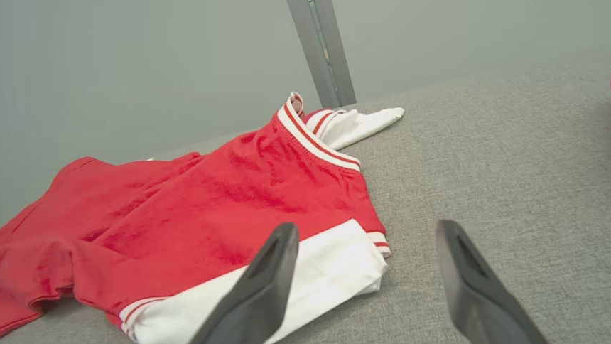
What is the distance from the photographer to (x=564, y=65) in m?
0.355

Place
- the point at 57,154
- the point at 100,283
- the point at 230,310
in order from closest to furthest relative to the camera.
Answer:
the point at 230,310 < the point at 100,283 < the point at 57,154

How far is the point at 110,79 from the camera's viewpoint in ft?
2.544

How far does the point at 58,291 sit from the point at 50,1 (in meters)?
0.664

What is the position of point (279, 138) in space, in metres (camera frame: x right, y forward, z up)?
(-0.021, 0.307, 0.028)

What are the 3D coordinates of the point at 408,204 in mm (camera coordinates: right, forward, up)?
(72, 237, -22)

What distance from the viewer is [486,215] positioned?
207mm

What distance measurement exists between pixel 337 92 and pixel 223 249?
55.7cm

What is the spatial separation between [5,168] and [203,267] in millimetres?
944

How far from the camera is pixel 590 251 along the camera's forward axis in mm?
165

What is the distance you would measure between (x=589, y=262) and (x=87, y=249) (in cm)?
31.6

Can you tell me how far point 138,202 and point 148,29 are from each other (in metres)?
0.499

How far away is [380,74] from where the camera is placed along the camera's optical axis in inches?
28.11

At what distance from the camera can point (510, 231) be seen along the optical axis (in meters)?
0.192

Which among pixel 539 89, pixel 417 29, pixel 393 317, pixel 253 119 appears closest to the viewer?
pixel 393 317

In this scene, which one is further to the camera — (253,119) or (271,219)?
(253,119)

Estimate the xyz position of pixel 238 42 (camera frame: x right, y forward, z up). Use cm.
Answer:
(-12.5, 70.7, 24.4)

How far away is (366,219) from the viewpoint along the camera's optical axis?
0.227m

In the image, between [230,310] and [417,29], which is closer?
[230,310]

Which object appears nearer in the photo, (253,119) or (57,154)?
(253,119)

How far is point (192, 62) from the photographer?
73.7 cm

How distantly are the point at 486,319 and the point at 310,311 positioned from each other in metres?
0.126

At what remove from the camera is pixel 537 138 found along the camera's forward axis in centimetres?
25.5
